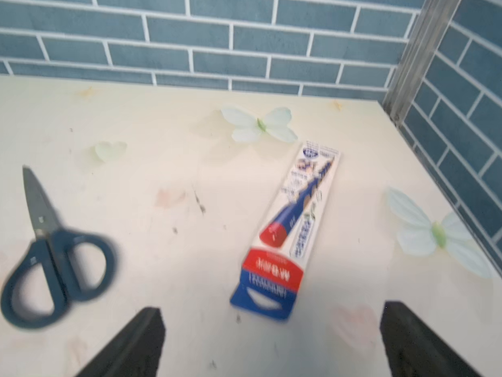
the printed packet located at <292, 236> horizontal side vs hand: right
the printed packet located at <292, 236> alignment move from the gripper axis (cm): right 2, down 7
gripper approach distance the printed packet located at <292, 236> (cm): 11
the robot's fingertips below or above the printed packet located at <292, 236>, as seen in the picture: below
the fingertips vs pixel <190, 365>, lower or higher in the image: higher
